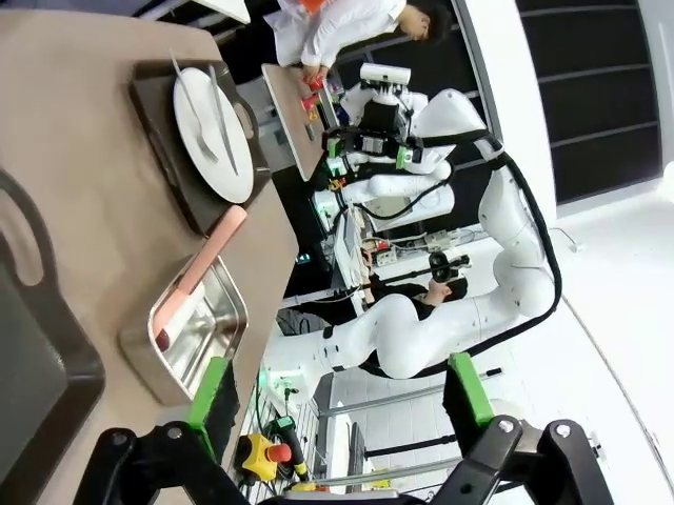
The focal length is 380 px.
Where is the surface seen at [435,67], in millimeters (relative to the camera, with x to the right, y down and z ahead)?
(1142, -2194, 3936)

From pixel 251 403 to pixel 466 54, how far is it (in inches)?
172.06

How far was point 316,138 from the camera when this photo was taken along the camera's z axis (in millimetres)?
2356

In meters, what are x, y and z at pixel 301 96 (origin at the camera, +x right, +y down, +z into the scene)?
(-0.218, -1.026, 2.271)

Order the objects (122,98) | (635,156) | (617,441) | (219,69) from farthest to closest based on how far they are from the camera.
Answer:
(635,156), (617,441), (219,69), (122,98)

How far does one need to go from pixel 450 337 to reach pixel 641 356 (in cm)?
297.8

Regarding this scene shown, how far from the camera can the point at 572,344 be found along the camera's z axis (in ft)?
9.395

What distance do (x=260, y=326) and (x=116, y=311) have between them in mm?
331

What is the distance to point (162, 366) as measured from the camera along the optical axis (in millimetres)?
314

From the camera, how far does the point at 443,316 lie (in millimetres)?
822

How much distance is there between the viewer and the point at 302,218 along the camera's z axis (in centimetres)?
192.6

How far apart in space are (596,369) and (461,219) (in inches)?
100.92

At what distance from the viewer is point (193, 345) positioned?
448 mm

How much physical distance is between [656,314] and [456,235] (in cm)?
264.4

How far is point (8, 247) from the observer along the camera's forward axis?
0.743 feet

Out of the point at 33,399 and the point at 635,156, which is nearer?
the point at 33,399

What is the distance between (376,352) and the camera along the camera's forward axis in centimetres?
89.4

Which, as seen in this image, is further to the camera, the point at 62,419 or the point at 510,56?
the point at 510,56

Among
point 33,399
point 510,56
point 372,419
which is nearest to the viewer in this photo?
point 33,399

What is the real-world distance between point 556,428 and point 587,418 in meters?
3.093

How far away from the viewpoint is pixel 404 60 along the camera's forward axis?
391.7cm

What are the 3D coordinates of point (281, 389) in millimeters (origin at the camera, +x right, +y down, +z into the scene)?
(-135, 325, 903)

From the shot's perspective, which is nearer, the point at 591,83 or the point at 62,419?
the point at 62,419
